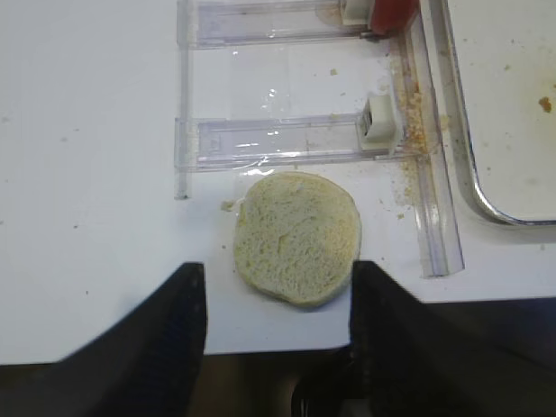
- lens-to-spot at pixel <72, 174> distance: 12.4 inches
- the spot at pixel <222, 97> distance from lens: 13.0 inches
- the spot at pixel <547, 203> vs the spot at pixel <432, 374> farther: the spot at pixel <547, 203>
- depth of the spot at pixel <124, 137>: 12.7 inches
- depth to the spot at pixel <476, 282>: 11.4 inches
